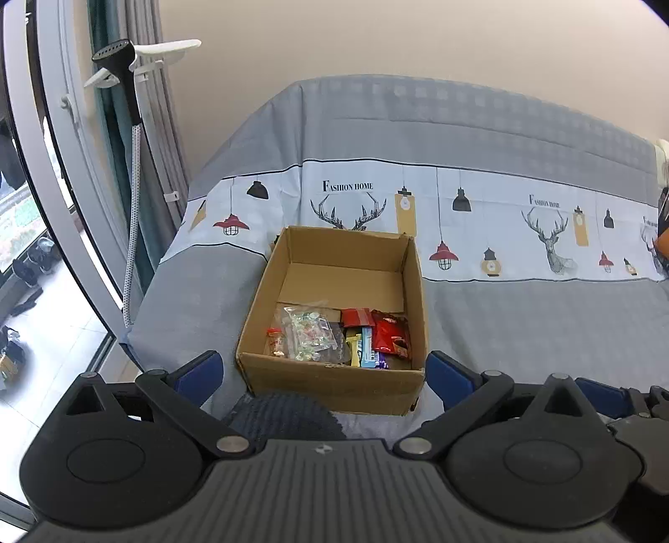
From the lens, the spot at pixel (352, 203) is about 30.4 inches away.
The distance from the spot at pixel (404, 221) to the spot at pixel (352, 203) is 5.6 inches.
The straight-line distance between the spot at pixel (374, 255) and the spot at pixel (454, 230) is 10.4 inches.
Of the spot at pixel (327, 391) and the spot at pixel (454, 230), the one with the larger depth is the spot at pixel (454, 230).
The z-distance from the camera to the spot at pixel (395, 149) is 30.7 inches.
Seen from the camera, the spot at pixel (374, 255) lies at a depth of 27.3 inches.
The z-distance from the camera to the spot at pixel (404, 221) is 30.8 inches.
